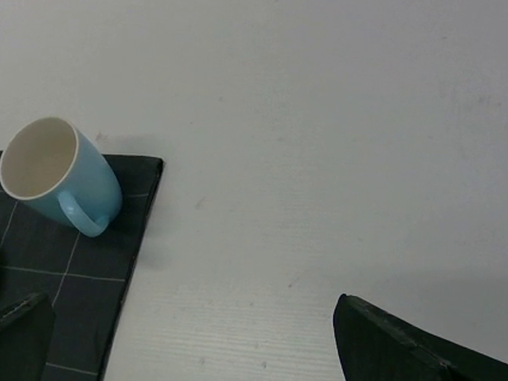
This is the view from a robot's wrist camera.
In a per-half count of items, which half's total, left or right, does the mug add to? Left
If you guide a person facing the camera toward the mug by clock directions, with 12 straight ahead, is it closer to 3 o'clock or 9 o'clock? 3 o'clock
